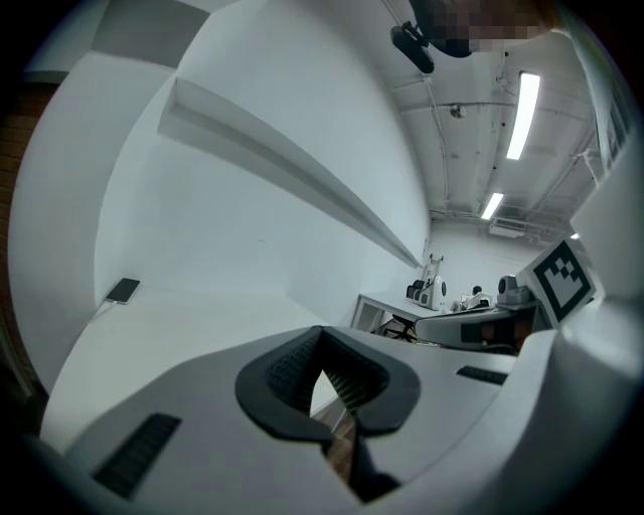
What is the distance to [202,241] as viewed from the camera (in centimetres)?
52.1

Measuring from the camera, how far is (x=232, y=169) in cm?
54.5

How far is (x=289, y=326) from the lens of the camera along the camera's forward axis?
20.87 inches

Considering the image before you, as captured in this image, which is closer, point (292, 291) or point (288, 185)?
point (288, 185)

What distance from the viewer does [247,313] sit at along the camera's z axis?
528 millimetres

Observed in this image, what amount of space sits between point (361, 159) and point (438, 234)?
15.605 ft

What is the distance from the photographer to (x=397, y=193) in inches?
60.46

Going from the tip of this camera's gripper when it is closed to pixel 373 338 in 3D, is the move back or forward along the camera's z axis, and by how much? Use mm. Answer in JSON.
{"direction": "back", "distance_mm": 29}

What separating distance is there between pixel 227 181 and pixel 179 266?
39.4cm

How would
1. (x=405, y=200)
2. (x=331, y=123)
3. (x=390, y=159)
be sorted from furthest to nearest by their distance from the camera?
(x=405, y=200) → (x=390, y=159) → (x=331, y=123)

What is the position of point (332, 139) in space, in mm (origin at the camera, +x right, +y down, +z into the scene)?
(61, -607, 707)

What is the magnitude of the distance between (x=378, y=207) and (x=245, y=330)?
4.083 feet

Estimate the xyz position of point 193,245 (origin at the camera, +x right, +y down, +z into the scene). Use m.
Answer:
(-0.503, -0.024, 0.497)

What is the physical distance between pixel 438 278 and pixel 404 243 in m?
0.660

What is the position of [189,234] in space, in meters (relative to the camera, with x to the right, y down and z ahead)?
(-0.509, -0.067, 0.479)

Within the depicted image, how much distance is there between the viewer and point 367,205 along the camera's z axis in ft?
3.500

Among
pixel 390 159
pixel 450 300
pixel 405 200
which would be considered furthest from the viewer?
pixel 450 300

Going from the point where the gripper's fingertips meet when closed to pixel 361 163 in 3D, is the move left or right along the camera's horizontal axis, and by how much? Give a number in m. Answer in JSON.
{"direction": "right", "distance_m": 0.269}

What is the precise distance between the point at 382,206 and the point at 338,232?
51.4 cm

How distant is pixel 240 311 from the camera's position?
52.6cm

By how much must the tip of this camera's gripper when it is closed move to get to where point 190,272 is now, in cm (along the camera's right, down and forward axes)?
(-53.3, 2.8, 38.9)

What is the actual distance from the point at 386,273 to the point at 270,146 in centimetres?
207.2

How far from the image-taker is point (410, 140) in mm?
1765

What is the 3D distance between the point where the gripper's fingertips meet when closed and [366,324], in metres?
2.125

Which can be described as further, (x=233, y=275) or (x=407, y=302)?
(x=407, y=302)

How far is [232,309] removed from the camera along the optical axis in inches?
20.36

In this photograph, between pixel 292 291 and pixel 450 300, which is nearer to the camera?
pixel 292 291
